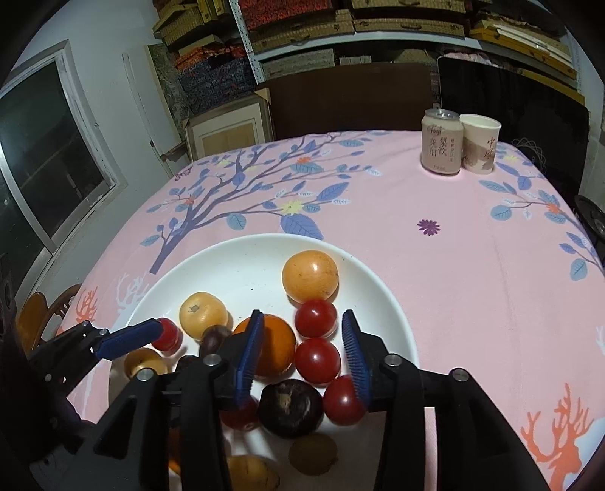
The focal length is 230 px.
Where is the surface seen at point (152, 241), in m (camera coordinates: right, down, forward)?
(-0.261, -0.028, 0.338)

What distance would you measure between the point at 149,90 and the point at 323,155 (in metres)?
1.45

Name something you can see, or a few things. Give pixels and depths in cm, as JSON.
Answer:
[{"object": "pink tablecloth", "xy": [453, 264], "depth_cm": 18.9}, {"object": "can", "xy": [441, 141], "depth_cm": 25.2}]

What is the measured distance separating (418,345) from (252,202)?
0.29 m

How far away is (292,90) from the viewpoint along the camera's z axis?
3.210ft

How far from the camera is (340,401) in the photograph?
11.1 cm

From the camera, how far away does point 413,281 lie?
19.0cm

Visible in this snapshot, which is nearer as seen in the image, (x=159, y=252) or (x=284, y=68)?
(x=159, y=252)

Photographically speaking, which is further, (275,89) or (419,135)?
(275,89)

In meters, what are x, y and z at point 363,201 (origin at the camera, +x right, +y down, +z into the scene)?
(0.074, -0.071, 0.282)

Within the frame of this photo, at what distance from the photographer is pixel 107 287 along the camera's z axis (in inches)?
11.10

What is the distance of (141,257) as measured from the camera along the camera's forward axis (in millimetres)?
315

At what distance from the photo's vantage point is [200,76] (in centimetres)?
106.5

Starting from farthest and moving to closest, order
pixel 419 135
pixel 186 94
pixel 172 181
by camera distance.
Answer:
pixel 186 94 > pixel 172 181 > pixel 419 135

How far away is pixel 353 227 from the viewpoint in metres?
0.25

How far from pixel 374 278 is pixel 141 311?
0.22m

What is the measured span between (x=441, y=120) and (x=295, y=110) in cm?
103.3

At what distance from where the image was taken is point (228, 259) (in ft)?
0.73
